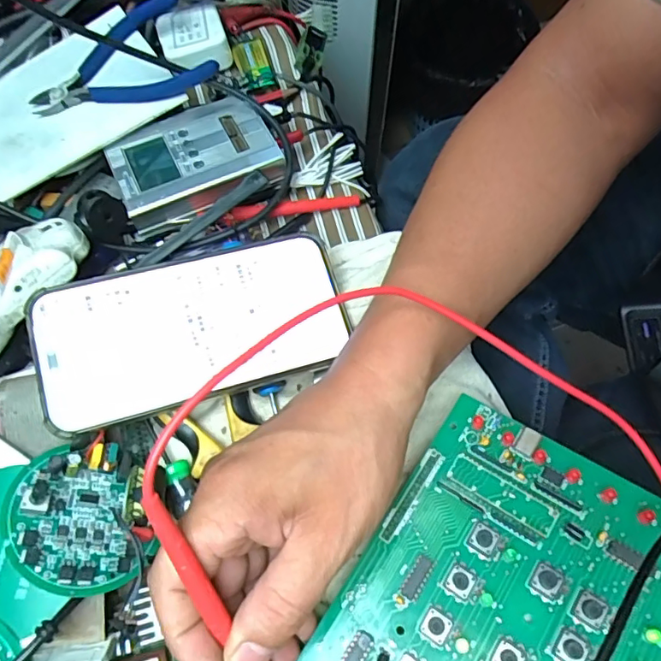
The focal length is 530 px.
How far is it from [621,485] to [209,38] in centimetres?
37.2

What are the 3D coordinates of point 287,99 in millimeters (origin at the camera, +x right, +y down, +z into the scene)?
(-32, -169, 389)

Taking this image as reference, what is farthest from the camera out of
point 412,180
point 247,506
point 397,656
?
point 412,180

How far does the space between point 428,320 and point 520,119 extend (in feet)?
0.42

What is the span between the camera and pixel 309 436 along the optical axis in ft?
0.72

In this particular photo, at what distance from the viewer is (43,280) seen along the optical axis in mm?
281

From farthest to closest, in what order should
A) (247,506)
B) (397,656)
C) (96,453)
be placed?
(96,453) → (397,656) → (247,506)

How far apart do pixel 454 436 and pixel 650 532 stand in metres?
0.09

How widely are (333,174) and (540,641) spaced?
0.949ft

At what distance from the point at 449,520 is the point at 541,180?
0.18m

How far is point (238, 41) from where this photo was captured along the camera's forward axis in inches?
15.83

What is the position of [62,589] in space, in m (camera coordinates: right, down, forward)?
(-0.115, 0.111, 0.227)

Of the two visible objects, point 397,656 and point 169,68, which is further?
point 169,68

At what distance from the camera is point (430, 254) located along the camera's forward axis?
26.9cm

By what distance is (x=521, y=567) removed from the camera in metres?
0.25

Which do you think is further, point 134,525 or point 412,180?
point 412,180

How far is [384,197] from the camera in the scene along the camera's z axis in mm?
395

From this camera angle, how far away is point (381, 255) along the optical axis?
339 mm

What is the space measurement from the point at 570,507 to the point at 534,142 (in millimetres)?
185

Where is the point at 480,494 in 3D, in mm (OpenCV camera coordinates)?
(73, 80, 263)

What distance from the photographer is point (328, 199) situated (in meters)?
0.36

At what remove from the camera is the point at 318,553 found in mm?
211

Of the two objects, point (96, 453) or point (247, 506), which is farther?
point (96, 453)
